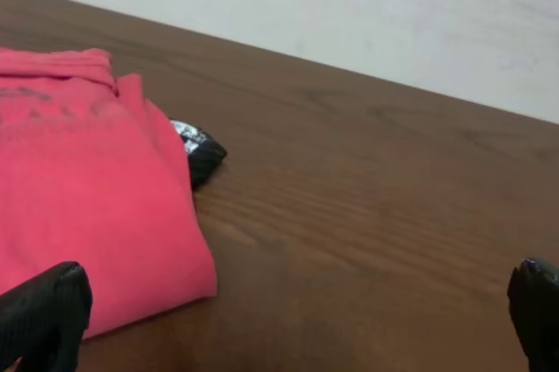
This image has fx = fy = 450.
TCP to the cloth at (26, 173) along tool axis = 14.0 cm
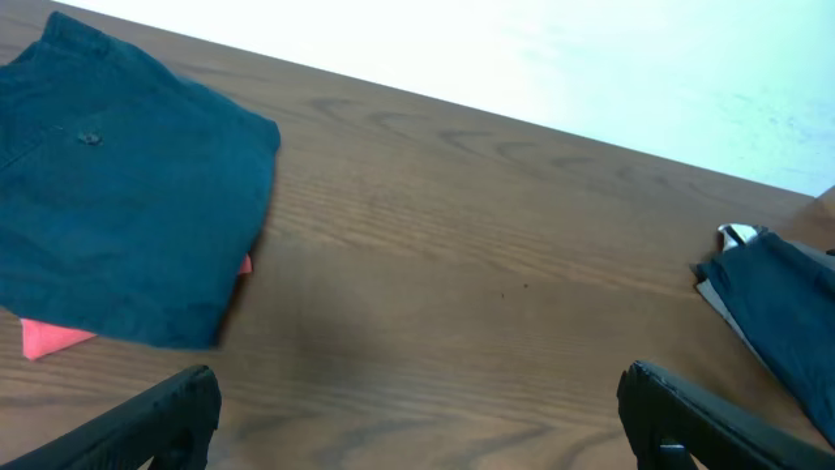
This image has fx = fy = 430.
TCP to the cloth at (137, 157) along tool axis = 28.4 cm
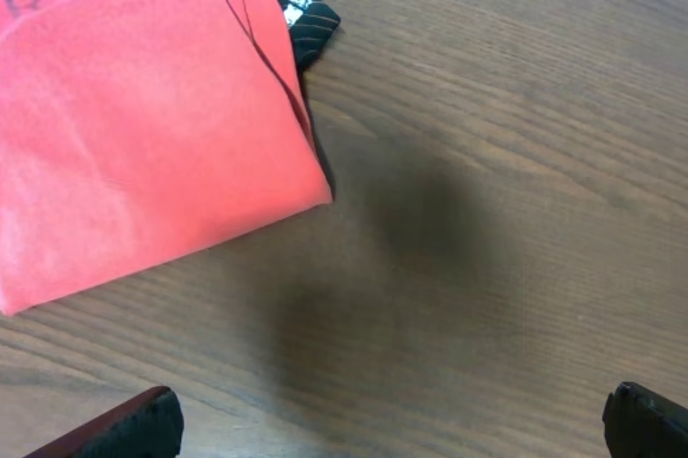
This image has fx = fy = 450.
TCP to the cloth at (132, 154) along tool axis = 14.1 cm
